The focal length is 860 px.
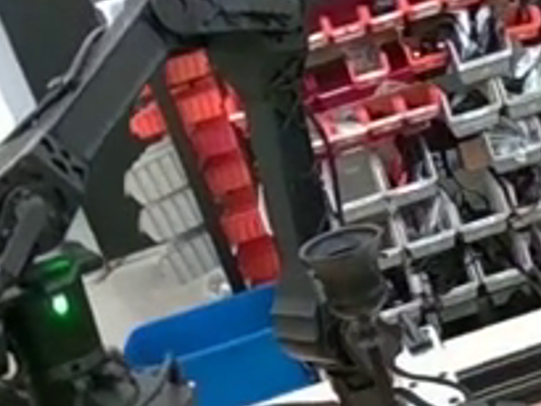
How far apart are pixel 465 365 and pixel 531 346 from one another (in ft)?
0.228

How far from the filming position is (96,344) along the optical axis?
1.969ft

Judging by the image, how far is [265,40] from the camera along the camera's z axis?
68.7cm

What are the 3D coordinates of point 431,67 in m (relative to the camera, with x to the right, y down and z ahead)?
(0.439, -0.362, 2.302)

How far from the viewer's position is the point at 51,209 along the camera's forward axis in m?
0.583

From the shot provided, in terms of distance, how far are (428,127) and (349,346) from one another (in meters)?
1.706

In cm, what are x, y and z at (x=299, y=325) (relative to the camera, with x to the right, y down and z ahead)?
(2.6, 10.3, 71.0)

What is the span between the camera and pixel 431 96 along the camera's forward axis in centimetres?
232.0

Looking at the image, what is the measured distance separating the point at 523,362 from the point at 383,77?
164.1 cm

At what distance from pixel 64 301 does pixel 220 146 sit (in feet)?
7.176

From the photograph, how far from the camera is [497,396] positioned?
0.727m

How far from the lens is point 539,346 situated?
78.8cm

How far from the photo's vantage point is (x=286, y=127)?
69.9 cm

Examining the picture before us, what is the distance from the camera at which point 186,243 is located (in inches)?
115.08

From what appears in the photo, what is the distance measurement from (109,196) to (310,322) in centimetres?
372.6

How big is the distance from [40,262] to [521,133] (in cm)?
189.5

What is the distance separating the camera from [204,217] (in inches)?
112.36

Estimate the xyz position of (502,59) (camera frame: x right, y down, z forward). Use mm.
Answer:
(615, -377, 2228)
